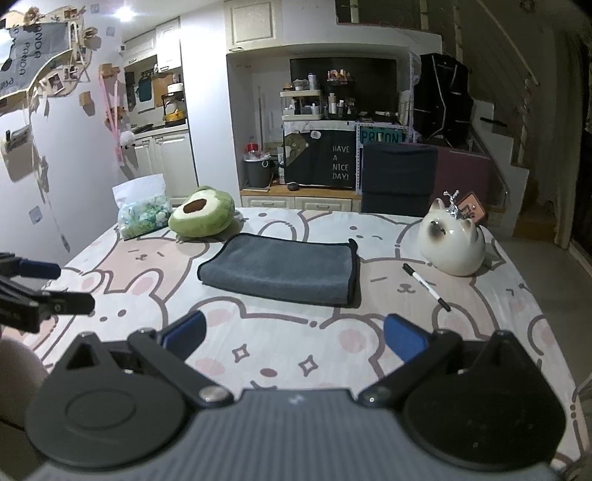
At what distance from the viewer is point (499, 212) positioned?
194.7 centimetres

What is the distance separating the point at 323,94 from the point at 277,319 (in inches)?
82.97

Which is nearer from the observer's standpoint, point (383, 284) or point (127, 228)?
point (383, 284)

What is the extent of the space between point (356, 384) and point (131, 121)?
11.941 ft

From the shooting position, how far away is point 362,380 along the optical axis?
1.096 ft

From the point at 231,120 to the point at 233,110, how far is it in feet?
0.334

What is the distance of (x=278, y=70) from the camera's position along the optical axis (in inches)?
84.85

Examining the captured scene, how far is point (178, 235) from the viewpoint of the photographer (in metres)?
0.711

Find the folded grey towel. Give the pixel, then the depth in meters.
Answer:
(281, 268), 0.545 meters

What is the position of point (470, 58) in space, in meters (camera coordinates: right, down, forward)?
(1.327, -1.466, 1.376)

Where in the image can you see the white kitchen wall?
[207,110]

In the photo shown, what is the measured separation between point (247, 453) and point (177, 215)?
0.691 meters

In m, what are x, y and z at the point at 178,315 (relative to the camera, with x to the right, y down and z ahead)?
(-0.210, 0.113, 0.454)

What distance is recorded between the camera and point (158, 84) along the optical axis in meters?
2.371

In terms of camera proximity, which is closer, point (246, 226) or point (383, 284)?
point (383, 284)

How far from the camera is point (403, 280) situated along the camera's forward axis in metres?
0.505

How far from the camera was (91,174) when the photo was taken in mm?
939

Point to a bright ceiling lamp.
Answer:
(125, 12)

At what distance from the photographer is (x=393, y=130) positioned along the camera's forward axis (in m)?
1.883

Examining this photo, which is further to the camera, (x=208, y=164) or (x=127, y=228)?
(x=208, y=164)
